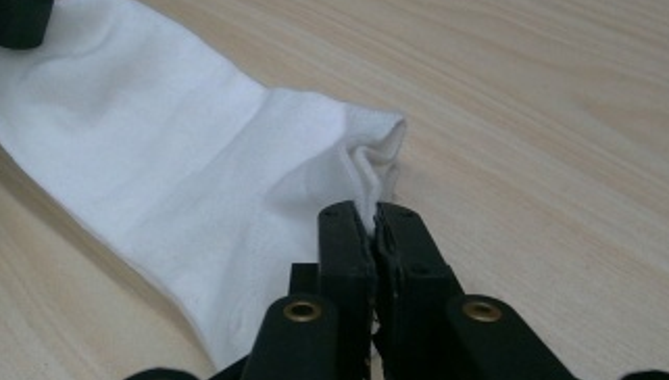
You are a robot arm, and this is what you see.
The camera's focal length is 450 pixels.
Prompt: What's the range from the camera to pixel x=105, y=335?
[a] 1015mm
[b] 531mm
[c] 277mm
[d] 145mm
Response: [d]

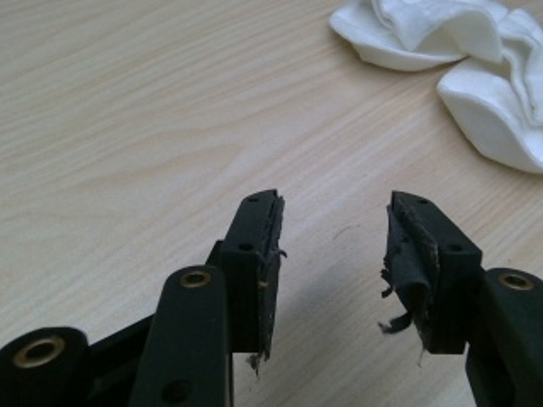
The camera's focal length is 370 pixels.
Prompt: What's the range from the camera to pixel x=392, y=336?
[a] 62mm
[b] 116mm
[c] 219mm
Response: [b]

